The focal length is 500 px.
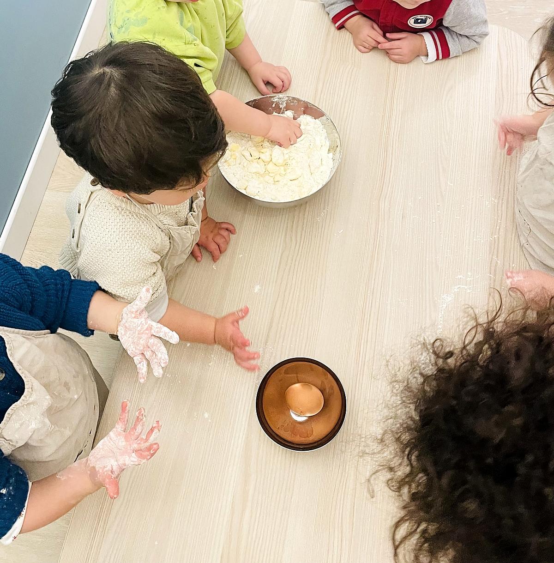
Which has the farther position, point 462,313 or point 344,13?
point 344,13

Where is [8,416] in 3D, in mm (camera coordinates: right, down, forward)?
(-350, 175, 650)

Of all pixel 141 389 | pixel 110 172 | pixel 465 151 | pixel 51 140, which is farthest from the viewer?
pixel 51 140

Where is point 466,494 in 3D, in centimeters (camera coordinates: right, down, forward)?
(21, 23, 55)

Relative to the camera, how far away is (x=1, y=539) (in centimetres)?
66

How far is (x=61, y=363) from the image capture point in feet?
2.48

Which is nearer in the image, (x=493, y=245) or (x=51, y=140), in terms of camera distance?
(x=493, y=245)

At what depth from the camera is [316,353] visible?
2.56 feet

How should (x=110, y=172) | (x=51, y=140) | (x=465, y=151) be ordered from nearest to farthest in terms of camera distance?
(x=110, y=172), (x=465, y=151), (x=51, y=140)

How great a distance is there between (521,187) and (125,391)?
74cm

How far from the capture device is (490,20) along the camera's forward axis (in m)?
1.86

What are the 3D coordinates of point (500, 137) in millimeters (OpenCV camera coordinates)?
(408, -263, 913)

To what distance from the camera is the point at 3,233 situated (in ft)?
4.91

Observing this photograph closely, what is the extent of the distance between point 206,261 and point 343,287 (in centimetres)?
24

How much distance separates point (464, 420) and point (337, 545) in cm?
26

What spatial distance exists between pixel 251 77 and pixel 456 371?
708 millimetres

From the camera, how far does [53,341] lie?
0.76 meters

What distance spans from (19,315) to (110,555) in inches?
13.5

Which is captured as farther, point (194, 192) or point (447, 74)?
point (447, 74)

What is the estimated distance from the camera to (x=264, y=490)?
2.31 feet

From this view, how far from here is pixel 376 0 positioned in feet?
3.46

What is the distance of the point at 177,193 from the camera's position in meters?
0.71

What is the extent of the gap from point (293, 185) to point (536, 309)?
0.44 m
